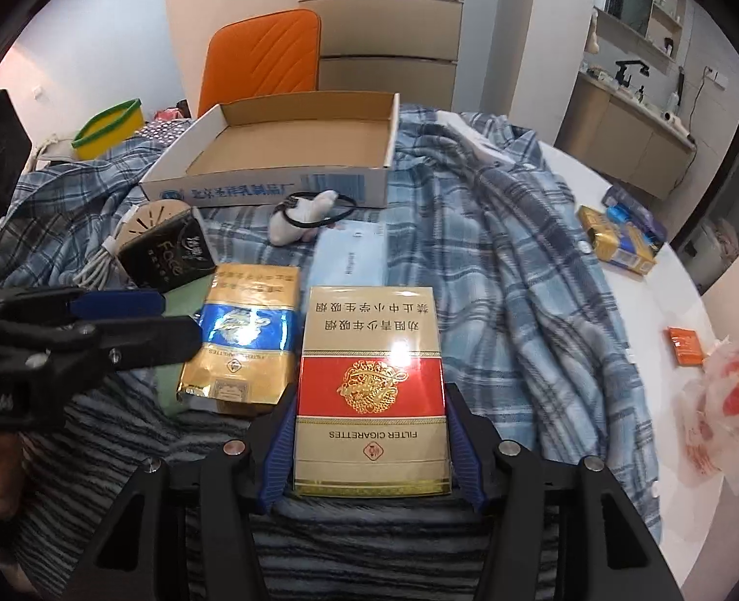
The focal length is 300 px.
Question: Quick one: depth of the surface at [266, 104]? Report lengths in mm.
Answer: 309

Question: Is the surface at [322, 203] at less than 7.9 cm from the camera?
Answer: Nope

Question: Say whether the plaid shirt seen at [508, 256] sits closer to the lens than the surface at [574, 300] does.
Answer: Nope

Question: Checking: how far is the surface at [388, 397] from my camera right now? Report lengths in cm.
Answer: 10.6

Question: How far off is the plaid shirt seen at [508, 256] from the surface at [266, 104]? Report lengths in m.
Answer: 0.341

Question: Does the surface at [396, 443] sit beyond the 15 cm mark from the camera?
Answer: Nope

